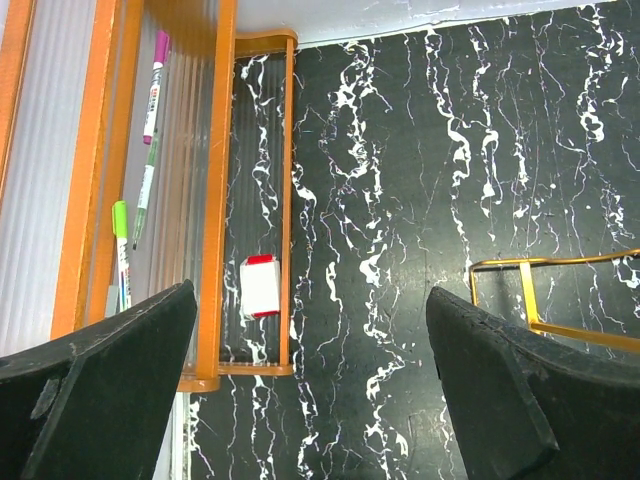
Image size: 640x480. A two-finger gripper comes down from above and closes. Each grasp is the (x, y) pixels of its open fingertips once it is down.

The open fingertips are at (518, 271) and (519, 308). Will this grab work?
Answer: No

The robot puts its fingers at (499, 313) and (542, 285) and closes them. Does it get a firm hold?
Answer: Yes

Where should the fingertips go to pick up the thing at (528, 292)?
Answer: [[500, 291], [538, 287]]

